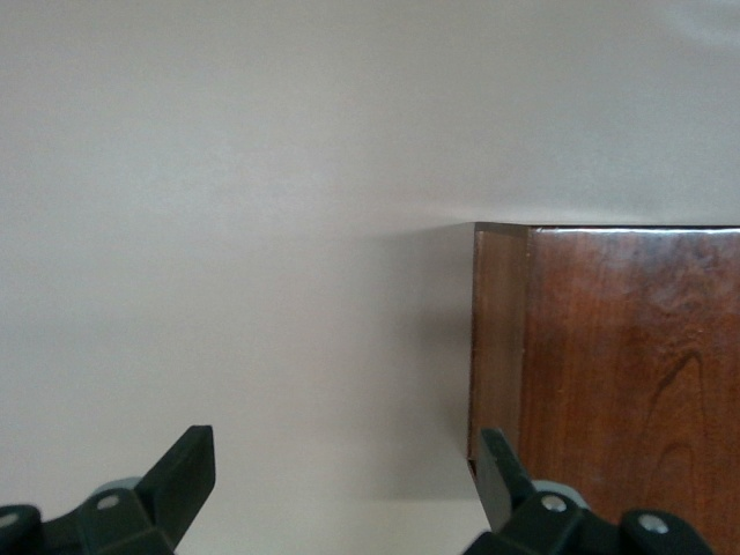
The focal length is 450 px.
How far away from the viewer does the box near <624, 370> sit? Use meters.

about 0.411m

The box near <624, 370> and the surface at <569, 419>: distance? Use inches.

about 2.7in

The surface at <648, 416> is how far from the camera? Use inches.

about 16.4in

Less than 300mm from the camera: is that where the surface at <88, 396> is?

no

